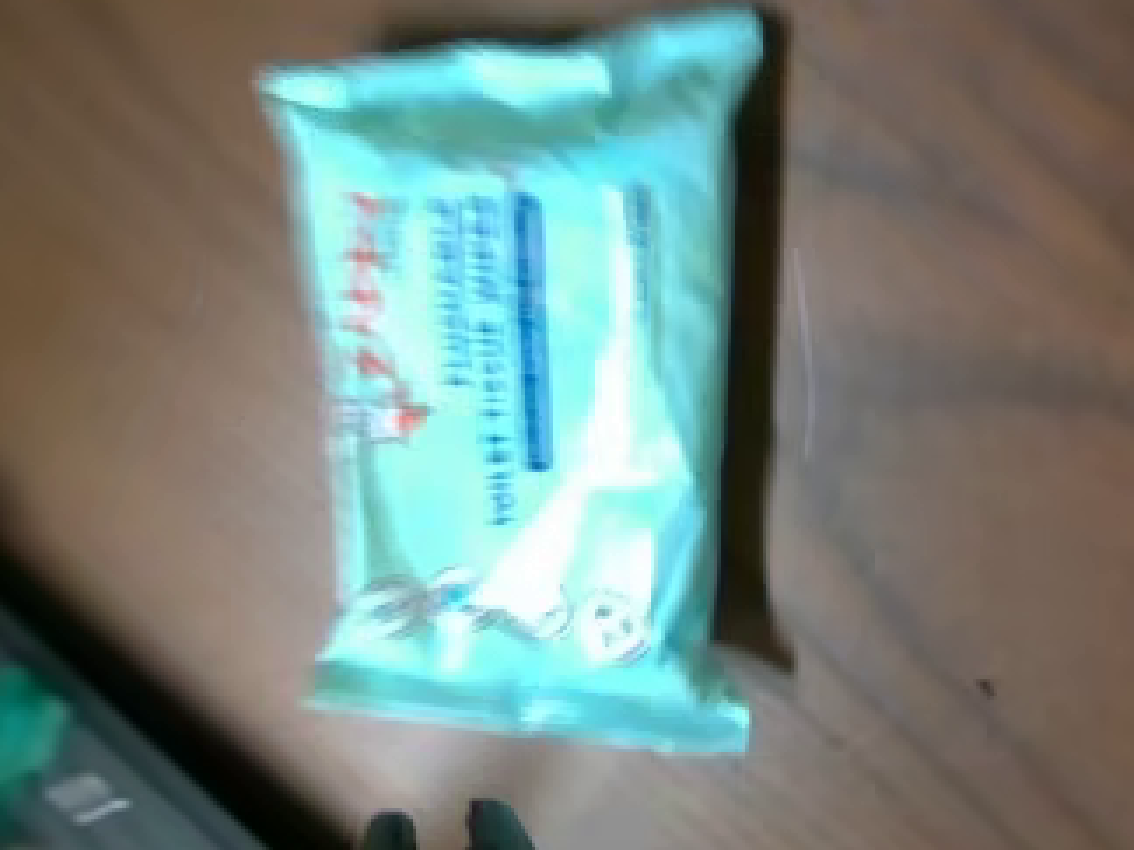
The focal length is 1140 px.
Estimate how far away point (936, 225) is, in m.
0.182
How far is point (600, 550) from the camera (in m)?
0.200
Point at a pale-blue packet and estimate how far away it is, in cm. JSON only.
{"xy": [509, 169], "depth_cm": 18.4}
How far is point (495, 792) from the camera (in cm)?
26.2
